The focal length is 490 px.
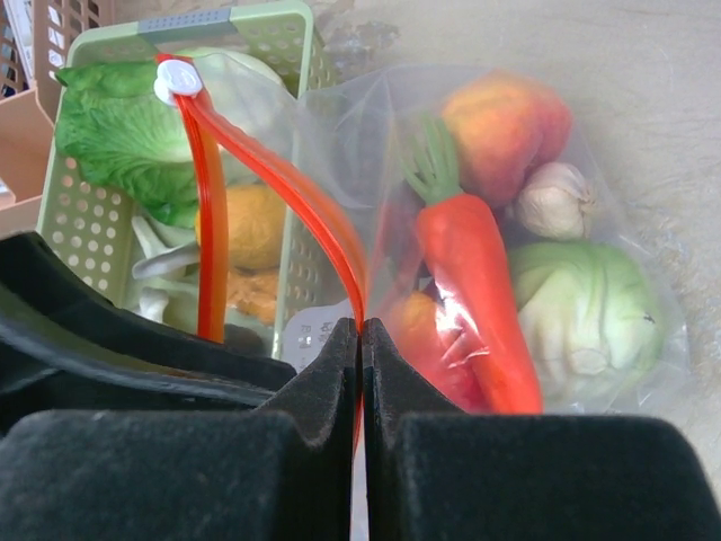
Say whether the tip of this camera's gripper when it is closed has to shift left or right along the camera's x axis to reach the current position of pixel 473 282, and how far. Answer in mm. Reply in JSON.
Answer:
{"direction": "right", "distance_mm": 58}

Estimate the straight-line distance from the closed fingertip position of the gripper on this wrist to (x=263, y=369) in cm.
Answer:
5.6

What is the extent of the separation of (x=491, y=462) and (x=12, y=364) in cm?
12.3

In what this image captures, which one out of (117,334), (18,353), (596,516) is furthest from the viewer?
(117,334)

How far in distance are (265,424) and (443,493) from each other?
1.3 centimetres

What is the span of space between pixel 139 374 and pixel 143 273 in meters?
0.252

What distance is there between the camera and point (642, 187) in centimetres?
31.7

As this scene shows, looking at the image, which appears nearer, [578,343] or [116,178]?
[578,343]

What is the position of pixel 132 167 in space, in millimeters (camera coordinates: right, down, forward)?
(-170, -77, 362)

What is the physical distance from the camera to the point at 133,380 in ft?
0.406

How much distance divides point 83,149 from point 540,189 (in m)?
0.322

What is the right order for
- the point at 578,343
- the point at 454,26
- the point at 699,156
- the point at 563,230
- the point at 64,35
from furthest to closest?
1. the point at 64,35
2. the point at 454,26
3. the point at 699,156
4. the point at 563,230
5. the point at 578,343

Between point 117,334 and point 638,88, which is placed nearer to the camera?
point 117,334

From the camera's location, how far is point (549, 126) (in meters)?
0.286

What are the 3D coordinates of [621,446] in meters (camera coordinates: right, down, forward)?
(0.018, 0.012, 0.032)

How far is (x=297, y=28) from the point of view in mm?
334

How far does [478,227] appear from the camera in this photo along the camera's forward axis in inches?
10.06

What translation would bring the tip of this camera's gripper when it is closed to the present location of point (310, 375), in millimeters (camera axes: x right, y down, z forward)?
(-10, 3, -52)

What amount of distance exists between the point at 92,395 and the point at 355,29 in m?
0.366

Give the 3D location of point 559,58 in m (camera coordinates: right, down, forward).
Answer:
(0.143, -0.153, 0.348)

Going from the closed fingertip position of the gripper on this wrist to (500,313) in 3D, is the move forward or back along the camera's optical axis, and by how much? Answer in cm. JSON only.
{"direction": "forward", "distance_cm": 9.3}

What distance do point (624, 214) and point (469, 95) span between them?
132 millimetres

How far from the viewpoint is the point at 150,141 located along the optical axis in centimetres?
34.0

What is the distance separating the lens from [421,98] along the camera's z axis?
14.58 inches

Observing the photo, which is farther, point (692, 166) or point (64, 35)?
point (64, 35)

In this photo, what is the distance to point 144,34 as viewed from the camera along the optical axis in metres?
0.359

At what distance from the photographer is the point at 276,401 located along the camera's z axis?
3.37 inches
